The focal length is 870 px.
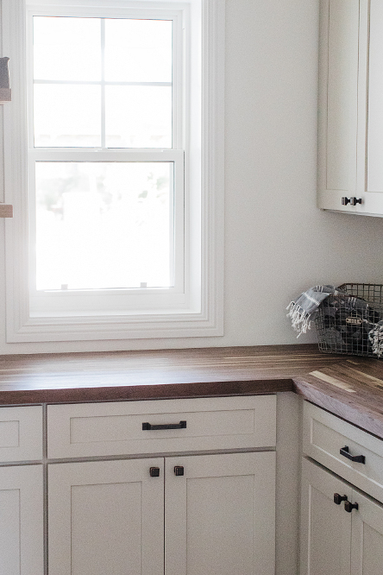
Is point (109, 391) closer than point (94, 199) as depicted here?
Yes

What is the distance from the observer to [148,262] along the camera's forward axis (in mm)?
3178

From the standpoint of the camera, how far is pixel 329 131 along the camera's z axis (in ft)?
9.96

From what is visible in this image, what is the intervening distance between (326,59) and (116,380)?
136 centimetres

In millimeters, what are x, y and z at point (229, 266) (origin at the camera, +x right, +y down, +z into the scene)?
(137, -75, 3109)

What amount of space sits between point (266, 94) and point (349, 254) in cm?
65

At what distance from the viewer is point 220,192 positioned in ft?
10.1

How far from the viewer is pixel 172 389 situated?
2526mm

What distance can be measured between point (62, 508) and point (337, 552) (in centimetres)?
79

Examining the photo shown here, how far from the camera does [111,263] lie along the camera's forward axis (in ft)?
10.3

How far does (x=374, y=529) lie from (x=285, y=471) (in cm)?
51

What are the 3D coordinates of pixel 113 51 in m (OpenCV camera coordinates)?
(-0.28, -0.83, 3.07)

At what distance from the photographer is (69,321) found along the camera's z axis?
9.81 feet

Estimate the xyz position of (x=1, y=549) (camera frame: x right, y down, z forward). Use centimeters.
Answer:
(-55, 75, 248)

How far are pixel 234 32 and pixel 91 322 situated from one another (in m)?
1.12

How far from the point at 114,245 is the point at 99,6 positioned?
83cm

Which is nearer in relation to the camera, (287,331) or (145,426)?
(145,426)

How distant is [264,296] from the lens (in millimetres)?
3147

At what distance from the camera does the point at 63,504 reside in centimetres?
250

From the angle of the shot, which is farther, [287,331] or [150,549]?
[287,331]

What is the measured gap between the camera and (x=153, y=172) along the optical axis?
3.15 m
